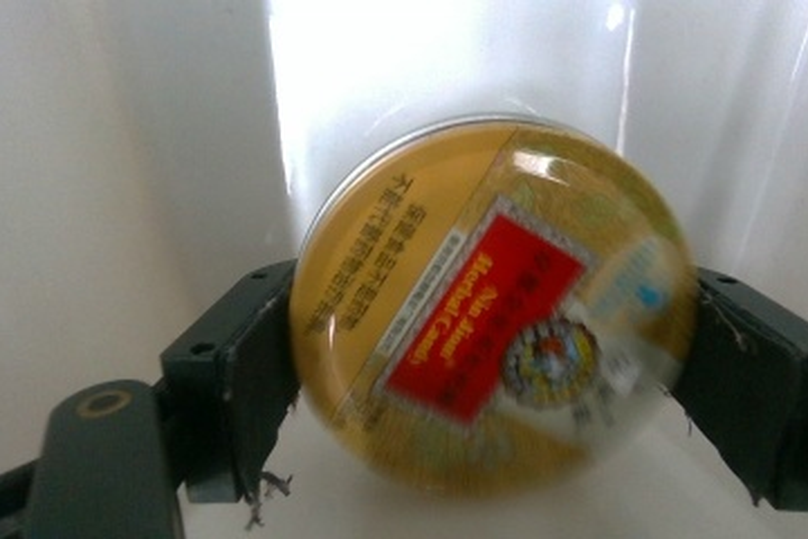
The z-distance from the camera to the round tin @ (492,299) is 2.7 in.
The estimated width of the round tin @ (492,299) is 2.3 in.
